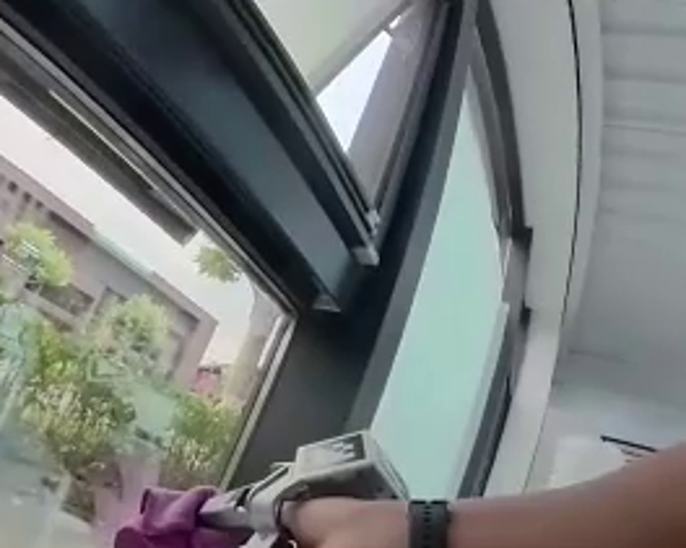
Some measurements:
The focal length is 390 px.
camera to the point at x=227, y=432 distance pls 42.1 centimeters
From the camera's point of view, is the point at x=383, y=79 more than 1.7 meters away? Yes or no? no
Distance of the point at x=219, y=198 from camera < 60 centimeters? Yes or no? yes
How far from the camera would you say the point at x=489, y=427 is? 194.3 centimeters
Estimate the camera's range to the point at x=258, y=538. 25.6 centimeters
